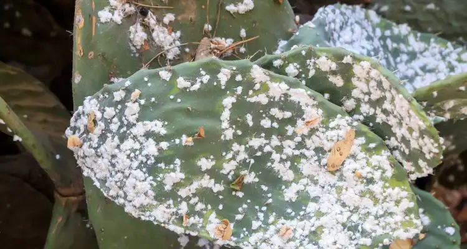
Query: Not the length, the width: how wide is the dried leaf fragment at (340, 151)? A rough figure will do.
Result: The true width of the dried leaf fragment at (340, 151) is 13 mm.
Query: From the image, estimate how long the dried leaf fragment at (340, 151) really is. A rough figure will do.
Result: In the real world, the longest dimension of the dried leaf fragment at (340, 151) is about 36 mm.
Query: Give me the range from the camera to the dried leaf fragment at (340, 151). A rough figure will do.
Result: The distance between the lens and the dried leaf fragment at (340, 151) is 501 mm.
